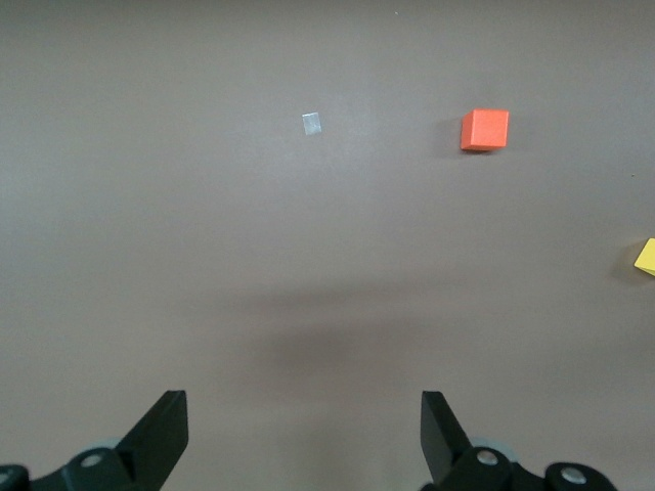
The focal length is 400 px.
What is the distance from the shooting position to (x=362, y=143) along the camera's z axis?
1.927 ft

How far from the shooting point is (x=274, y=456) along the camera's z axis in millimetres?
664

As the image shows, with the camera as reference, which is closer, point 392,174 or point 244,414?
point 392,174

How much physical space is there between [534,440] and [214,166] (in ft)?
2.24

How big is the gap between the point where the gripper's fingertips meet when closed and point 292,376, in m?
0.50

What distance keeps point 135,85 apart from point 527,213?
0.61 metres

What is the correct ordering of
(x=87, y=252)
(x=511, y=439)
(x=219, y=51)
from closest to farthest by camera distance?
(x=219, y=51)
(x=87, y=252)
(x=511, y=439)

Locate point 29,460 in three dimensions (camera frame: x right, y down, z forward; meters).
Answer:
(-0.512, 0.358, 0.670)

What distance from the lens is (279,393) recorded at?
25.47 inches

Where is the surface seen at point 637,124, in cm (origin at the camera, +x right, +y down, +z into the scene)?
(45.1, -18.5, 57.8)

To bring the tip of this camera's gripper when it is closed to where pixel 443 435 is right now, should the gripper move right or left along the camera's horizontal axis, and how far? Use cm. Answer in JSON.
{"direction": "right", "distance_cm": 4.5}

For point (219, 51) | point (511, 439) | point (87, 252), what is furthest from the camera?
point (511, 439)

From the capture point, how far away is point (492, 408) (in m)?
0.65

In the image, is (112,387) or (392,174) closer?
(392,174)

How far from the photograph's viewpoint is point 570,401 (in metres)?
0.65

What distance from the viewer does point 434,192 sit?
59.7 cm

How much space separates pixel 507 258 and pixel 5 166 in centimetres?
77.9

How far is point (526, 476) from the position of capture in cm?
10.5

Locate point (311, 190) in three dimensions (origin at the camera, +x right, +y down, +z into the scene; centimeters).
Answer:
(-2.9, -8.9, 59.8)

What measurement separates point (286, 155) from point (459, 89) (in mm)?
271

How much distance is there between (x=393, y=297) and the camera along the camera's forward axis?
2.039 ft

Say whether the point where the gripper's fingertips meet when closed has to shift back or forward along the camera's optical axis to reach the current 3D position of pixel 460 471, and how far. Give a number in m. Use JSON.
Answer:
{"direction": "back", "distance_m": 0.061}

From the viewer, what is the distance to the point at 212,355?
63.9 centimetres

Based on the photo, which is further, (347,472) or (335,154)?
(347,472)

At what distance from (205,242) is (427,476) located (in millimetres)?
535

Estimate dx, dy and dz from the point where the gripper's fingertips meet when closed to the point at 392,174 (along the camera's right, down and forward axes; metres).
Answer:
(0.103, -0.175, 0.429)

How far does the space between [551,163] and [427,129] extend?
0.19 metres
